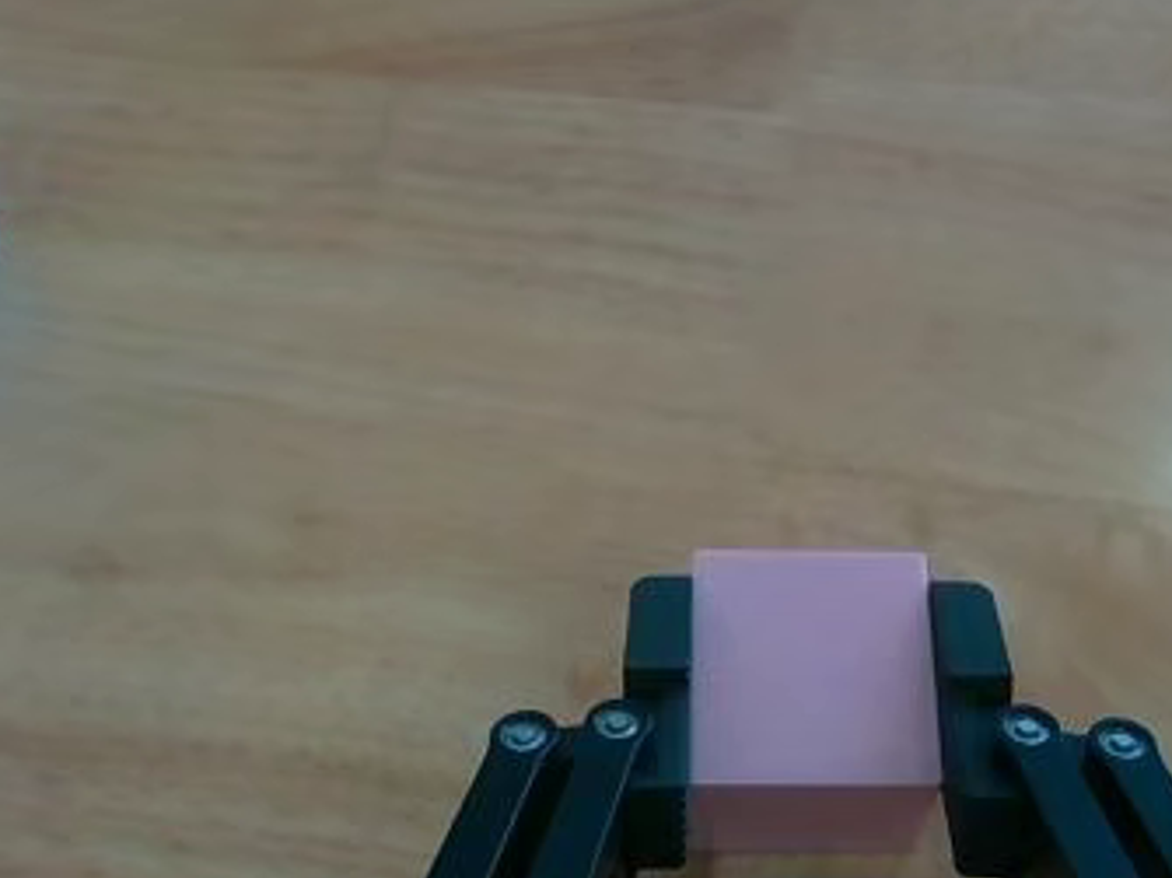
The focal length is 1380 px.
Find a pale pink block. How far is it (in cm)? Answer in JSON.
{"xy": [816, 666], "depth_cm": 16.4}
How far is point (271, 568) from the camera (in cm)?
21.2
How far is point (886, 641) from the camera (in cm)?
16.7
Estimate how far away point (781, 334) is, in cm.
23.4
